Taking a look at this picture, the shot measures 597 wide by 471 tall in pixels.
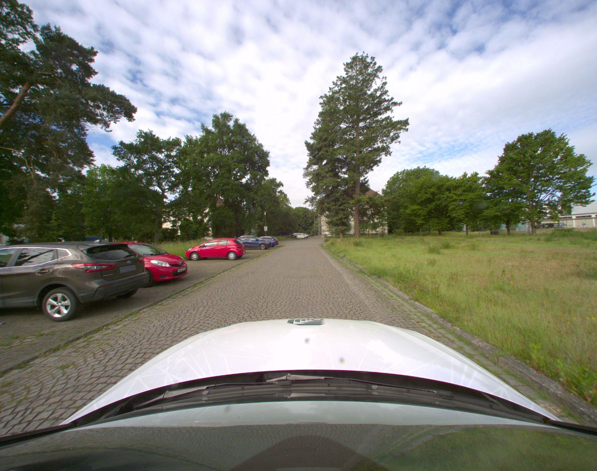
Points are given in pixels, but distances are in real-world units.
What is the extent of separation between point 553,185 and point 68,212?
74.0m

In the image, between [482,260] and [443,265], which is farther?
[482,260]

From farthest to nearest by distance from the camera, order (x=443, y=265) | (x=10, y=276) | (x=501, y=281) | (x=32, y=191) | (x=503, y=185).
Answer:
(x=503, y=185)
(x=32, y=191)
(x=443, y=265)
(x=501, y=281)
(x=10, y=276)

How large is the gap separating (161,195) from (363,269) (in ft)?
109

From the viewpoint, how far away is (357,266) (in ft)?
32.5

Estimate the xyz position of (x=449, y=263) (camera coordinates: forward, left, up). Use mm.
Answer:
(8440, -5531, -1092)

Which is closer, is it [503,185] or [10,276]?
[10,276]

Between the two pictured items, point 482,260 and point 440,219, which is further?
point 440,219

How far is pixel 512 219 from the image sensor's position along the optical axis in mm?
29276

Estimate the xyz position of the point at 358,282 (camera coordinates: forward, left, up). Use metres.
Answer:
(6.72, -1.69, -1.43)

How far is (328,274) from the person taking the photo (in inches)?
318

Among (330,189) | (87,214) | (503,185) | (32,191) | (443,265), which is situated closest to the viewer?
(443,265)

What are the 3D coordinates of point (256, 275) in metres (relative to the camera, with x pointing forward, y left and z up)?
(8.35, 1.72, -1.52)

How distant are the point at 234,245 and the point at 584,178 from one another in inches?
1259

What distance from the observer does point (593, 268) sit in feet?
19.6

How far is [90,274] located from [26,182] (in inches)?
983

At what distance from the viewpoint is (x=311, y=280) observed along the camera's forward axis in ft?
23.4

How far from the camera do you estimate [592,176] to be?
20533 mm

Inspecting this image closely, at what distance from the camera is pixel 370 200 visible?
31.6m

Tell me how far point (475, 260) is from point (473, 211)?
31261 millimetres

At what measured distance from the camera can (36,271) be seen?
4.39 meters

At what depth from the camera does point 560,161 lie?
22.1 meters

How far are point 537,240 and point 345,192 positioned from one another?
79.8 ft
